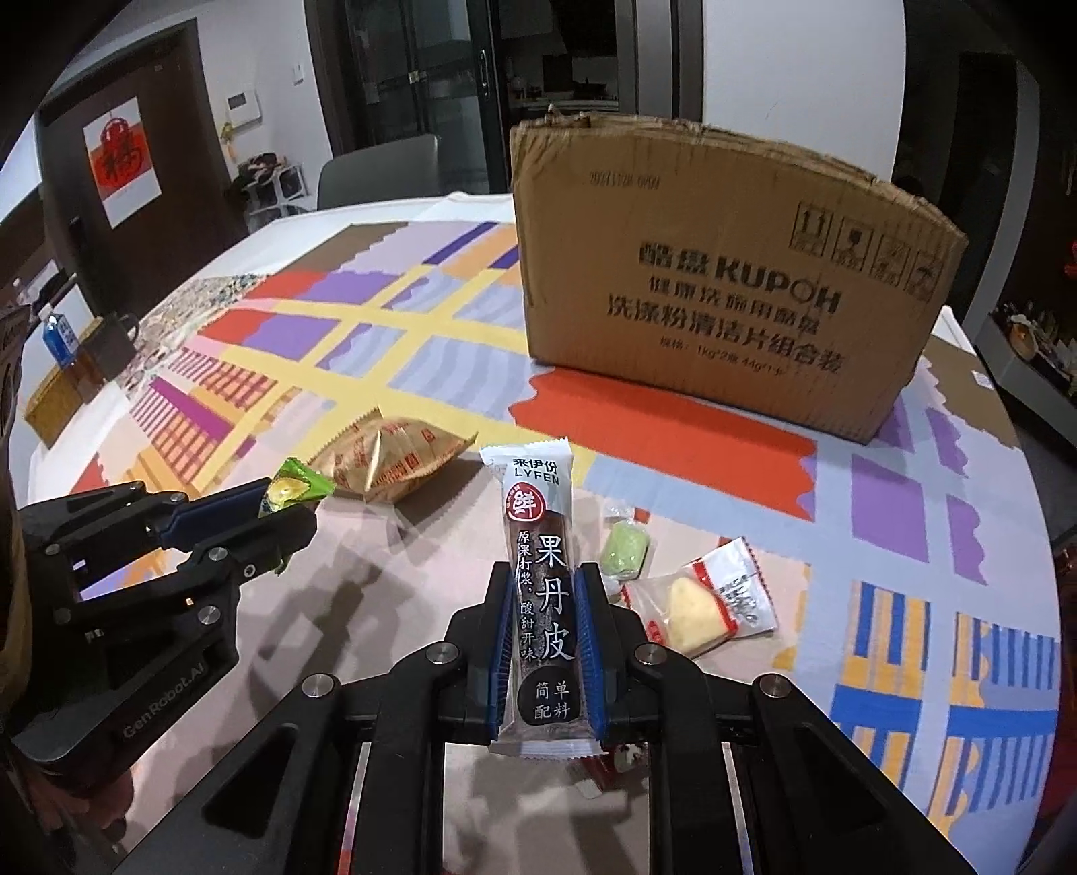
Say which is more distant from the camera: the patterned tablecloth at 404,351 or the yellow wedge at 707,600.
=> That would be the patterned tablecloth.
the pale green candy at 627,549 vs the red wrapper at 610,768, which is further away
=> Probably the pale green candy.
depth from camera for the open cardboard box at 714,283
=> About 17.9 centimeters from the camera.
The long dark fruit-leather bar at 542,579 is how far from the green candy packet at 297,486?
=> Approximately 10.7 centimeters.
